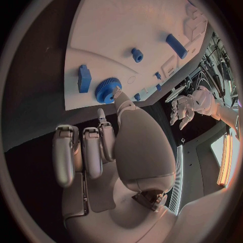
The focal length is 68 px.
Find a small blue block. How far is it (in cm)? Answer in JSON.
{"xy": [84, 78], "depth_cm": 6.5}
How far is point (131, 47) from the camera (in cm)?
7.0
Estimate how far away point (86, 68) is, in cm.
7.1
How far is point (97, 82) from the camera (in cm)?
11.1
